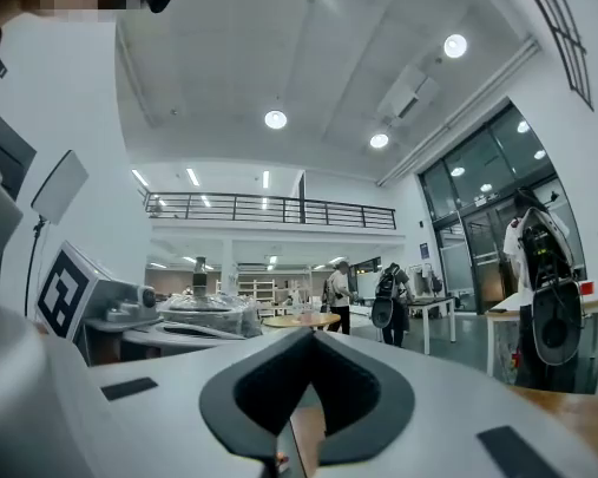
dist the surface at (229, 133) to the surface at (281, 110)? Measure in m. 1.62m
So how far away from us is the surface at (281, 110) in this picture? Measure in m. 4.27m
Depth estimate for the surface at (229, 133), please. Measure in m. 4.61m
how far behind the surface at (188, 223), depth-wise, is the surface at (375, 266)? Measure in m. 2.25m
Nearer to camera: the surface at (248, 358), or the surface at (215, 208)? the surface at (248, 358)
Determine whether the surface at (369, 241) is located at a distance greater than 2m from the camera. yep
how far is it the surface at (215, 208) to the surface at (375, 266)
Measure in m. 5.62m
